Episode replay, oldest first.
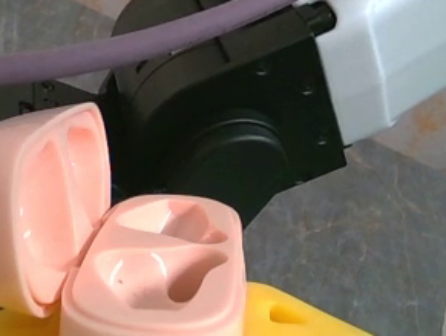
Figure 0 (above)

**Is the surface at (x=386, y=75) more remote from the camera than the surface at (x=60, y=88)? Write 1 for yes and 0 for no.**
0

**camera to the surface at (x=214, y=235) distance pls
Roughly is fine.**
The z-distance from the camera to the surface at (x=214, y=235) is 9 cm.

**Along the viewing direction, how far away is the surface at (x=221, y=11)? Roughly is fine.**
From the lens, the surface at (x=221, y=11) is about 16 cm away.

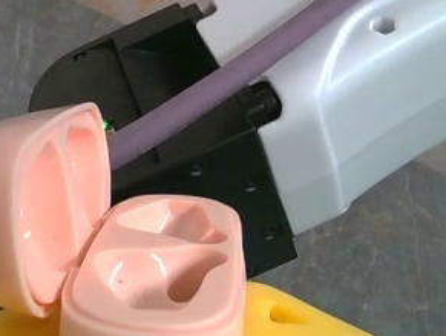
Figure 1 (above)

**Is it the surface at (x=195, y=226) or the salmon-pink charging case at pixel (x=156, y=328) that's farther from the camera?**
As for the surface at (x=195, y=226) and the salmon-pink charging case at pixel (x=156, y=328), the farther away is the surface at (x=195, y=226).

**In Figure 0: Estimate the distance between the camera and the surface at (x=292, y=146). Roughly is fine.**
From where the picture was taken, the surface at (x=292, y=146) is about 19 cm away.

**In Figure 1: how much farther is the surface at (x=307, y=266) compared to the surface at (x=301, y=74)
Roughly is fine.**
The front-to-back separation from the surface at (x=301, y=74) back to the surface at (x=307, y=266) is 40 cm.

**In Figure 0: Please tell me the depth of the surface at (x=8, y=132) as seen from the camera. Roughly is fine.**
The range from the camera to the surface at (x=8, y=132) is 7 cm.

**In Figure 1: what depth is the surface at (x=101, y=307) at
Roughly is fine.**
The surface at (x=101, y=307) sits 6 cm from the camera.

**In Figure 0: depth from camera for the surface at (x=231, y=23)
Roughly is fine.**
The surface at (x=231, y=23) appears at a camera distance of 16 cm.

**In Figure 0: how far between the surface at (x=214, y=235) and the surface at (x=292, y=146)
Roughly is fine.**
The direct distance between the surface at (x=214, y=235) and the surface at (x=292, y=146) works out to 11 cm.

